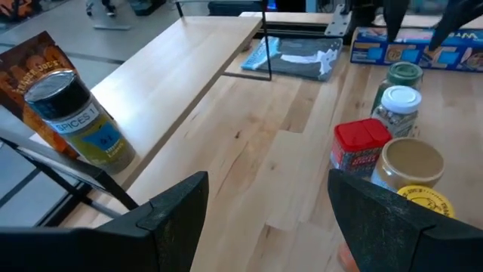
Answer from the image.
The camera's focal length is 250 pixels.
Reading the camera's view from left to right, is the gripper reached before the black-lidded spice jar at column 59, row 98?
Answer:
no
A puck slides from the black-lidded spice jar horizontally toward the right border of the image. Will it go over the image's central vertical line?
Answer:
yes
